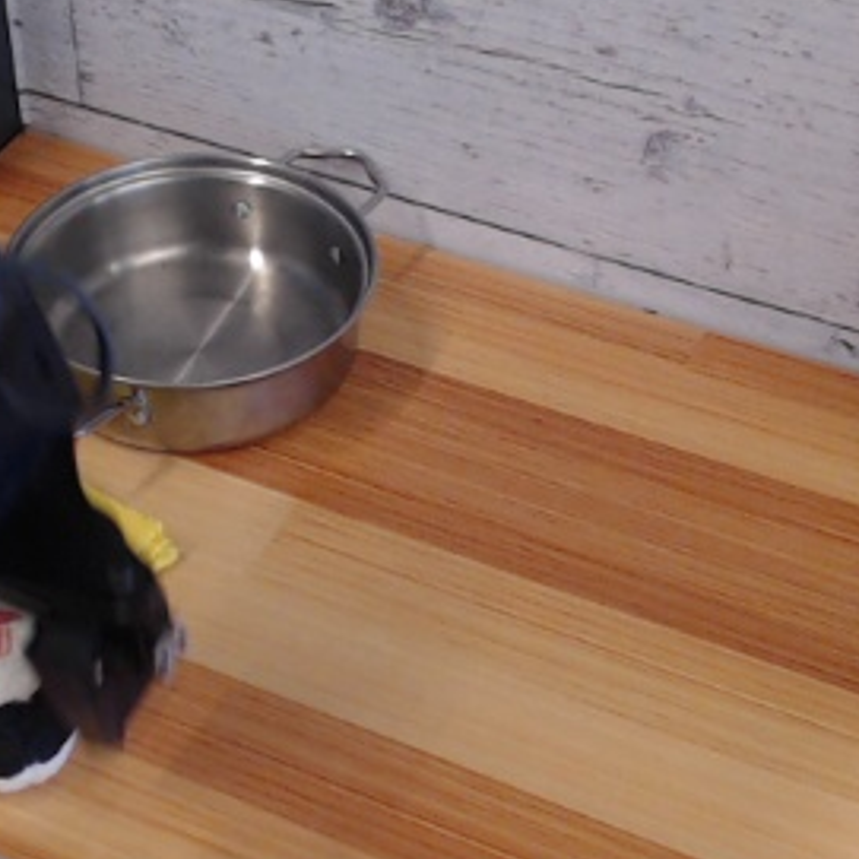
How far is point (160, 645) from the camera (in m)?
0.37
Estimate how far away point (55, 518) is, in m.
0.37
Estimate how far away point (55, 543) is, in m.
0.36
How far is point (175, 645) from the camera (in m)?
0.38
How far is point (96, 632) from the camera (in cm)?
37.0
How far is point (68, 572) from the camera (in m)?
0.36
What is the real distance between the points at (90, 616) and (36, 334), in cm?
5.4
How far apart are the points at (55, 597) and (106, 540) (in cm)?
1.5
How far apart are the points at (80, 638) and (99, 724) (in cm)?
2.8
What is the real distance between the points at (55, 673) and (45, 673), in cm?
0.4
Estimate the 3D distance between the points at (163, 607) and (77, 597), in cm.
3.3
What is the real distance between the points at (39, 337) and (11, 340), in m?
0.009
